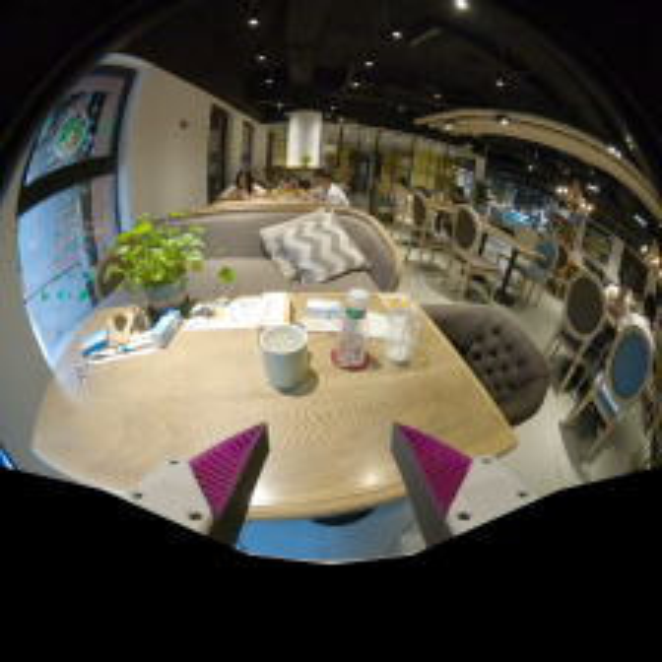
- the white mug at pixel x=294, y=356 span across: 0.07m.
- the white mug at pixel x=294, y=356 overall length: 0.12m.
- closest between the white mug at pixel x=294, y=356 and the green potted plant at pixel x=158, y=261: The white mug.
- camera range to the patterned cushion at pixel x=320, y=252: 1.35m.
